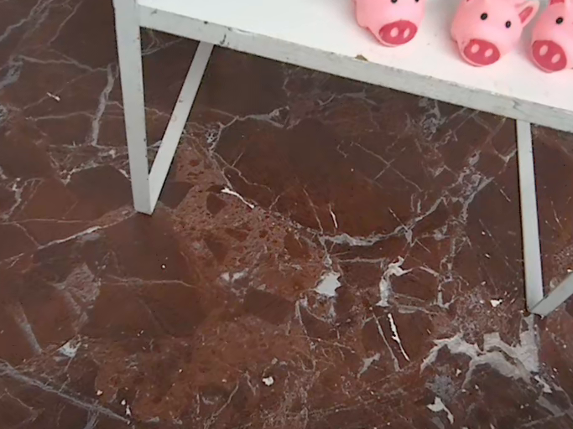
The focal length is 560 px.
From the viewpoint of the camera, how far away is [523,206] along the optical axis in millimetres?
455

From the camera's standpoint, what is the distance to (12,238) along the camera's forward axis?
0.37 metres

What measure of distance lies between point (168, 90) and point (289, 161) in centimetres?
11.7

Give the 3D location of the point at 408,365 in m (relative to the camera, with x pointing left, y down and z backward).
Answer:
(-0.078, 0.093, -0.368)

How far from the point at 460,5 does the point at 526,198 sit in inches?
9.04

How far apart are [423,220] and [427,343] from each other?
9.5cm

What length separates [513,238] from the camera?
1.436 feet

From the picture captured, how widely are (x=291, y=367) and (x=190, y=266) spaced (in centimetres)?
9.4

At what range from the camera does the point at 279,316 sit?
0.37 meters

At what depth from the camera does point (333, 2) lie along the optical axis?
288 mm

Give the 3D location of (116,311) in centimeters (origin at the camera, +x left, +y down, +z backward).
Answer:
(11.1, 5.9, -35.7)

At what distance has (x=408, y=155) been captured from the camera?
1.536 feet

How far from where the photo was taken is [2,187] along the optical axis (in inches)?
15.45

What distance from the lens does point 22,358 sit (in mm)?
331

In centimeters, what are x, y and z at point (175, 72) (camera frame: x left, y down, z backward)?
(9.5, -11.2, -47.9)

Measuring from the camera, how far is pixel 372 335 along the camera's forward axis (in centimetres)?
37.6

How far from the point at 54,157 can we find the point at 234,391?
21.2 centimetres
